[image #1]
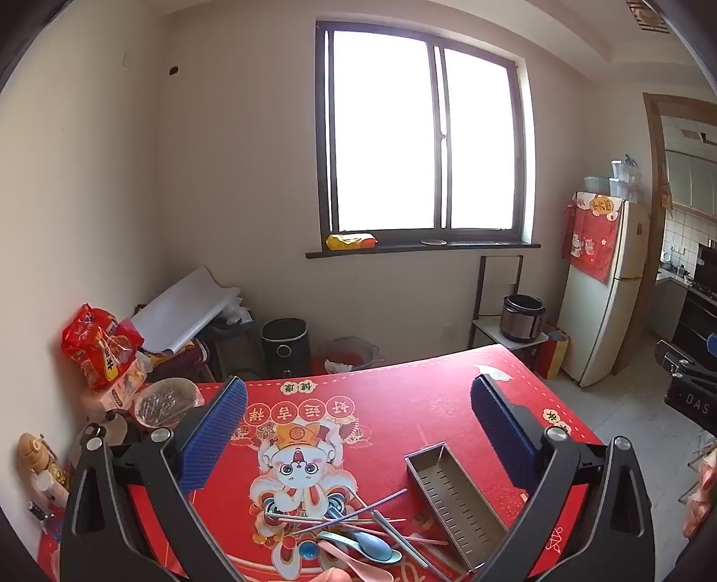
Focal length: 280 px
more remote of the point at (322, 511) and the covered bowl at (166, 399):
the covered bowl at (166, 399)
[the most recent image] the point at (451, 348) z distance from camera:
1786 mm
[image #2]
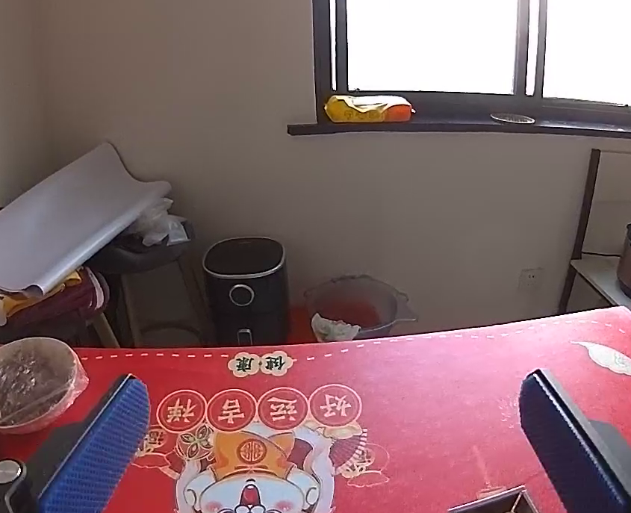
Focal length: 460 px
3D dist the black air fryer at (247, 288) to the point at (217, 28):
728 mm
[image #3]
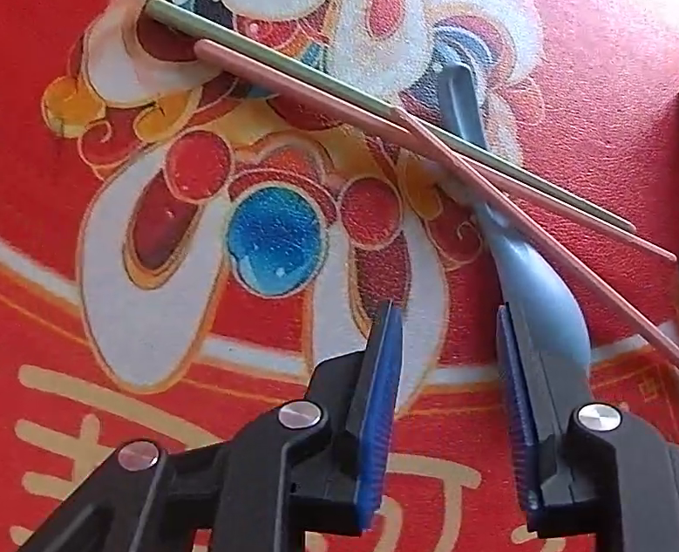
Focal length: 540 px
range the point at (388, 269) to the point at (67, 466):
133 mm
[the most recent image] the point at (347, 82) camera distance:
207 mm
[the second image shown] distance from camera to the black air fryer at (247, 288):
1224 mm
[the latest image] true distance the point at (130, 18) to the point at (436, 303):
164 mm
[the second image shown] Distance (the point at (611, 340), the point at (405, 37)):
1071 mm
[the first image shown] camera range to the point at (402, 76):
1201 mm
